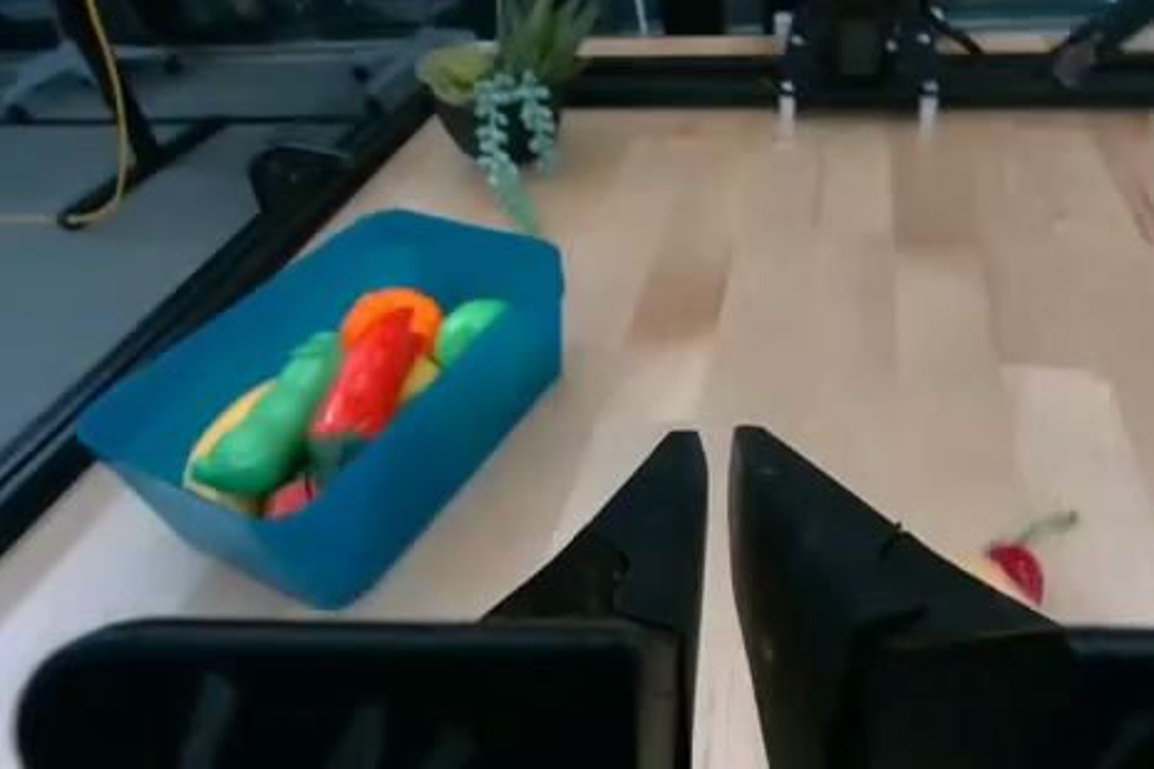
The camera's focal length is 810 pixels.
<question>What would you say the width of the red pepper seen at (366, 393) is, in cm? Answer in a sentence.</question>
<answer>That'd be about 2.4 centimetres.</answer>
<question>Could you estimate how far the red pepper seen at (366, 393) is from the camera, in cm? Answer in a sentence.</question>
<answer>I'd estimate 31.3 centimetres.</answer>
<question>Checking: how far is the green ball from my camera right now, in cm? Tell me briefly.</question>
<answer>37.5 centimetres or so.</answer>
